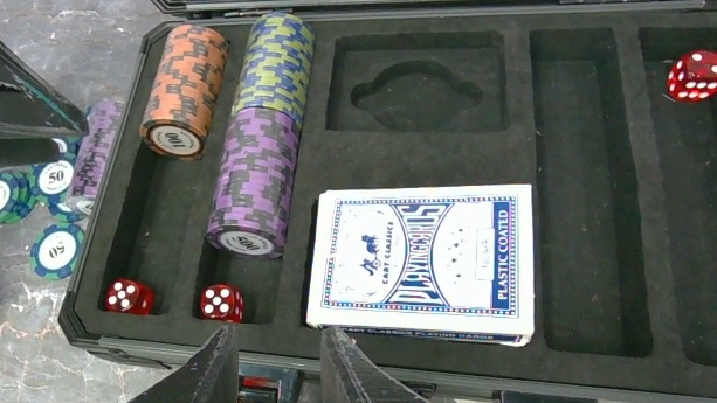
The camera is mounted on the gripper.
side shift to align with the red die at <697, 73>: right: 0.205 m
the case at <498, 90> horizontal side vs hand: right
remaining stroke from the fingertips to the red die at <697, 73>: 0.153 m
